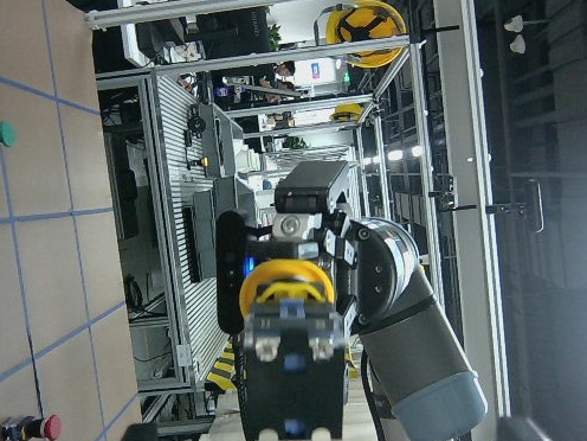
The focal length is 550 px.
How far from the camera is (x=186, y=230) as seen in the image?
6.929 ft

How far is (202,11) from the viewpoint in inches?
52.16

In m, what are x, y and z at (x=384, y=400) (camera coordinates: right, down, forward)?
(0.088, 0.175, 0.535)

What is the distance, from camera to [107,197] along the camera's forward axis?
1349mm

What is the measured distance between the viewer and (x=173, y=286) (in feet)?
6.431

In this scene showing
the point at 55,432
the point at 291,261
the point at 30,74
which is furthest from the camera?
the point at 30,74

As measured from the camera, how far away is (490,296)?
4.678ft

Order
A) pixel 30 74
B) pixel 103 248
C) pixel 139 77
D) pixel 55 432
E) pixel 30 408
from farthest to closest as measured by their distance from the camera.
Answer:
pixel 139 77
pixel 103 248
pixel 30 74
pixel 30 408
pixel 55 432

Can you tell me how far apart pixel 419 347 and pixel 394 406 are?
59 millimetres

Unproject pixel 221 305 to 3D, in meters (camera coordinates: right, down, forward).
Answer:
(-0.053, 0.063, 0.407)

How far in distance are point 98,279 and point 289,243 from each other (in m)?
1.015

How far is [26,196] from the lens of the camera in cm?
96.4

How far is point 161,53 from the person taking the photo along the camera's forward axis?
2100 mm

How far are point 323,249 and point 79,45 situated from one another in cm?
117.6

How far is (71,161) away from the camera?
116.7cm

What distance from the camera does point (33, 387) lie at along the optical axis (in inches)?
36.01

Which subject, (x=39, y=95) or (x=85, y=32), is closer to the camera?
(x=39, y=95)

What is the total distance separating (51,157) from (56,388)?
1.453 ft

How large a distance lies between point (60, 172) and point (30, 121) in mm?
132

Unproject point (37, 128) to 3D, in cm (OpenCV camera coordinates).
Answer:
(-48.6, -17.4, 103.4)

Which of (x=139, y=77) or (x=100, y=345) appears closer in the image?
(x=100, y=345)

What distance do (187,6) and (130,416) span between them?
3.302ft
